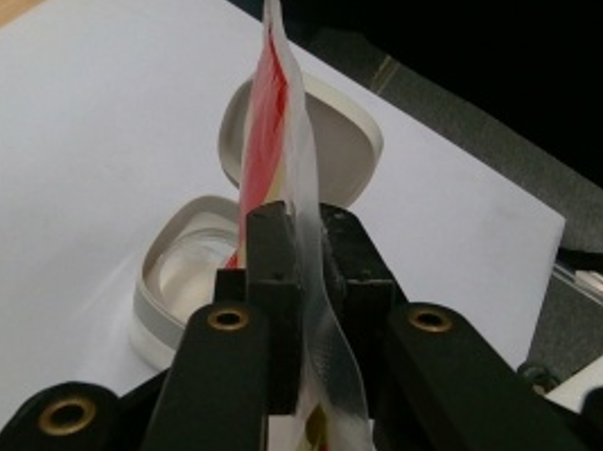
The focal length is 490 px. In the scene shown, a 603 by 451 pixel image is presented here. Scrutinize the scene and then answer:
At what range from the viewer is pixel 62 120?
363mm

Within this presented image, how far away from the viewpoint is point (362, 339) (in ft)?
0.285

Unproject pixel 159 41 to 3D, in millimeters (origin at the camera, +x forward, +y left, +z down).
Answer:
(432, 128, -165)

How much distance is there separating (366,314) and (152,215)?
0.291m

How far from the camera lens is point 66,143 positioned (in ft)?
1.164

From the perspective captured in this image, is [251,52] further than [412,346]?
Yes

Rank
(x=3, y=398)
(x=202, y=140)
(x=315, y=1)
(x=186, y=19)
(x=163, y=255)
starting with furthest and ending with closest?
(x=315, y=1)
(x=186, y=19)
(x=202, y=140)
(x=3, y=398)
(x=163, y=255)

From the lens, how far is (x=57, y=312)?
11.67 inches

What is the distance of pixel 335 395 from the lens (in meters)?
0.082

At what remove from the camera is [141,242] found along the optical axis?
0.337m

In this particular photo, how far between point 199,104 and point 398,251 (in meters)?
0.206

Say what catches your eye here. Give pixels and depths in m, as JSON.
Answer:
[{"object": "white container", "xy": [193, 271], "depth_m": 0.257}]

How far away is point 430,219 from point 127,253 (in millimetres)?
250

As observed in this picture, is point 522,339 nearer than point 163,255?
No

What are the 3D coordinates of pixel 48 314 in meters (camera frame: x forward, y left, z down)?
(0.294, 0.160, 0.056)

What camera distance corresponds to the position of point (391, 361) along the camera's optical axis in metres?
0.075

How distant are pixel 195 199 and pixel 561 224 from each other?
369 mm

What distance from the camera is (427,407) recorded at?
63 mm
